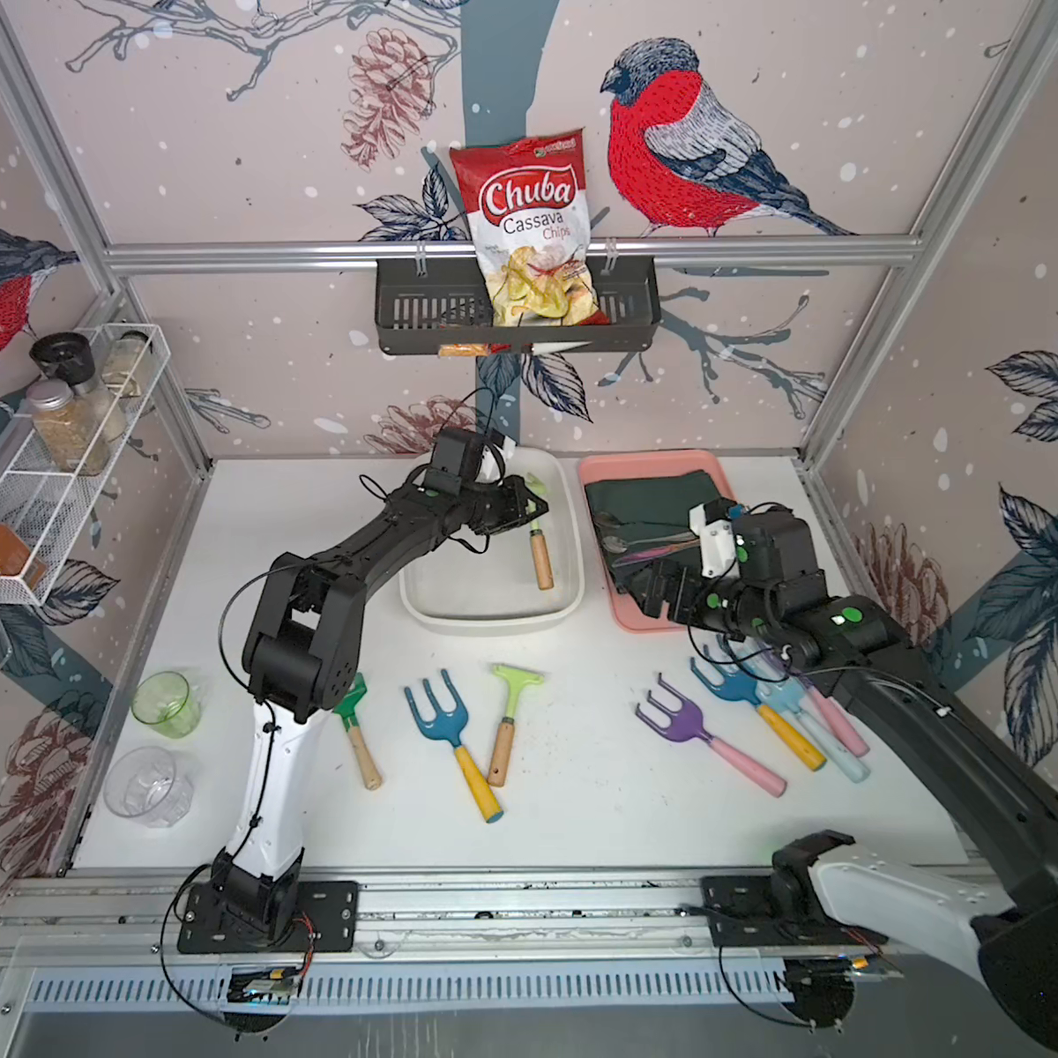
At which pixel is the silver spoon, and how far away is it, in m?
(614, 544), 1.069 m
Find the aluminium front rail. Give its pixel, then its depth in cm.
(406, 920), 75.7 cm
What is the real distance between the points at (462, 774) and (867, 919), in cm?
45.7
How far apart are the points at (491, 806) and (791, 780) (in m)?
0.399
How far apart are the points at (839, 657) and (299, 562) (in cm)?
47.1
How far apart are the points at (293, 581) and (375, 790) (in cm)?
38.8
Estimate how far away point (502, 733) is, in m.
0.871
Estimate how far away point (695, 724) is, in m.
0.891
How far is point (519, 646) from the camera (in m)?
0.971
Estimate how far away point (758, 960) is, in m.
0.718
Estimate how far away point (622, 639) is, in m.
0.984
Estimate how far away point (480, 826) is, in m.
0.816
